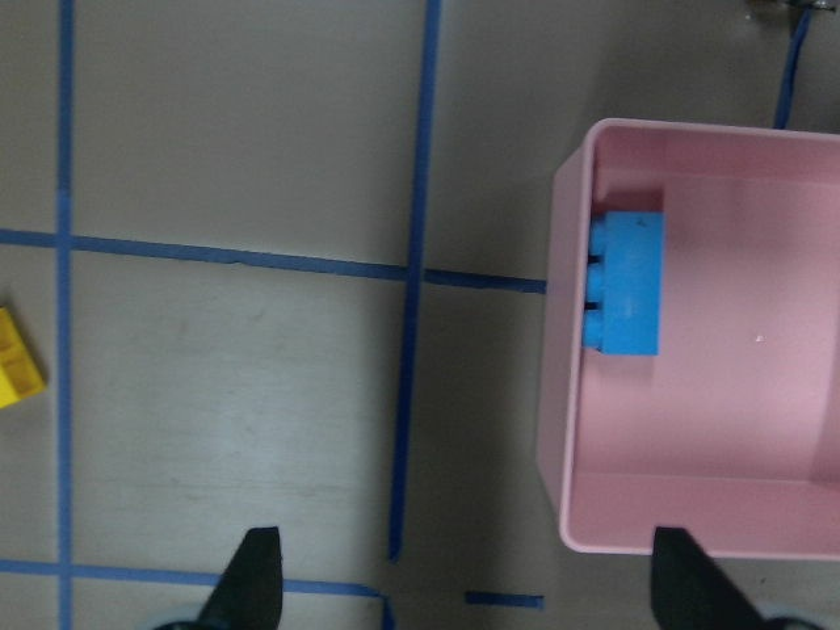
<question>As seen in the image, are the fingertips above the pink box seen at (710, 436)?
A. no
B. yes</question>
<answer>A. no</answer>
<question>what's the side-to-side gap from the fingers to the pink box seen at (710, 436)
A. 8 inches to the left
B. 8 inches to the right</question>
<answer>B. 8 inches to the right</answer>
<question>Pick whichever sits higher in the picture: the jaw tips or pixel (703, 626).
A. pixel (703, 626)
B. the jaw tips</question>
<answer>B. the jaw tips</answer>
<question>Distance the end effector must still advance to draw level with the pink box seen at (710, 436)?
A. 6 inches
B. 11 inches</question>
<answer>B. 11 inches</answer>
